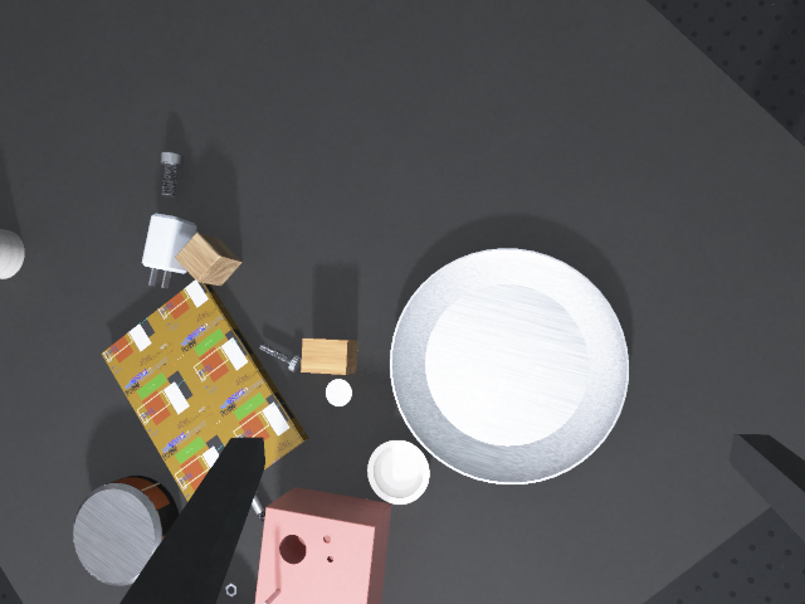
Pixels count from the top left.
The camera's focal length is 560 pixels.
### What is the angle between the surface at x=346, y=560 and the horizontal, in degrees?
~0 deg

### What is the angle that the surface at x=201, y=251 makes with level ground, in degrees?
~1 deg

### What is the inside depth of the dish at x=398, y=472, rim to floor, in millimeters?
~7mm

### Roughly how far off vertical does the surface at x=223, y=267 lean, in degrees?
~0 deg

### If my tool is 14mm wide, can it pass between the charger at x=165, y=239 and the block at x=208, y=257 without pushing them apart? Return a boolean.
false

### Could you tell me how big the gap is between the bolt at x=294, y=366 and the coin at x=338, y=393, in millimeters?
~30mm

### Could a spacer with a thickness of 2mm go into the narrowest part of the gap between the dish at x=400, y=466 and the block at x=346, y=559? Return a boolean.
true

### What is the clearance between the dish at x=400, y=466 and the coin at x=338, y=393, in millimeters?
~45mm

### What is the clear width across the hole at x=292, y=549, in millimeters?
~21mm

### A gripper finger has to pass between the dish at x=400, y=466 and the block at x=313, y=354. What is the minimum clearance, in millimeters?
~62mm

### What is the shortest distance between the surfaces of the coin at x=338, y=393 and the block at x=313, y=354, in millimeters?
~6mm

